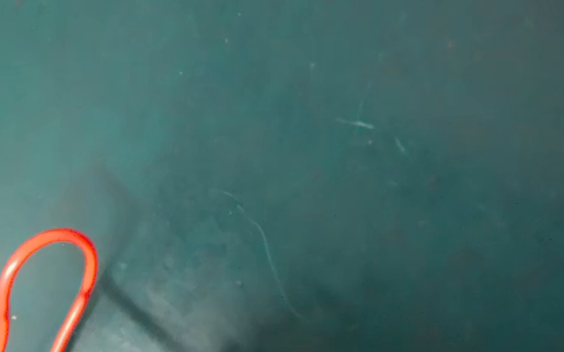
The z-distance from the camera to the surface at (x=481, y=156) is 12.1 cm.
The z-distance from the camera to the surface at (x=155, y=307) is 12.4 cm.
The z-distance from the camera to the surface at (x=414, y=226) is 12.0 cm.
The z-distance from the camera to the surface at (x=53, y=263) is 13.0 cm.
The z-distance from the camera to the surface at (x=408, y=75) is 12.7 cm.
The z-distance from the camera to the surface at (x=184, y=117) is 13.3 cm.
